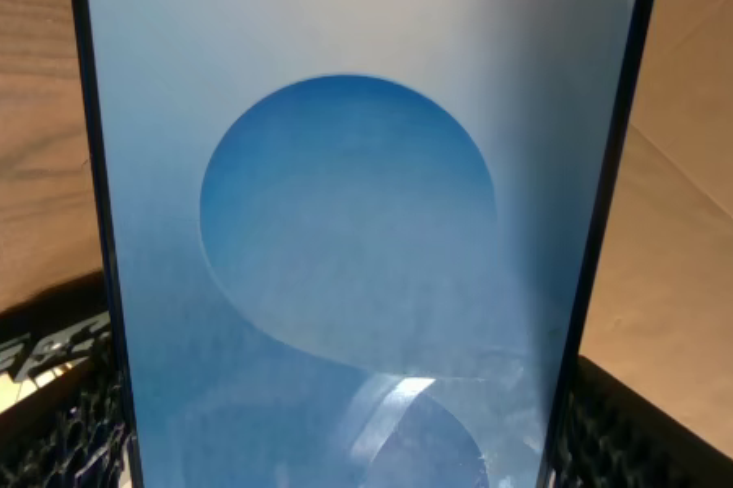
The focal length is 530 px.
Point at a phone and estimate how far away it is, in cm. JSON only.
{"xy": [361, 59], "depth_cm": 6.9}
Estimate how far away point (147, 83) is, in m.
0.07
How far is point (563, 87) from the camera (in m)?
0.07
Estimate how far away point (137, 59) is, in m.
0.07
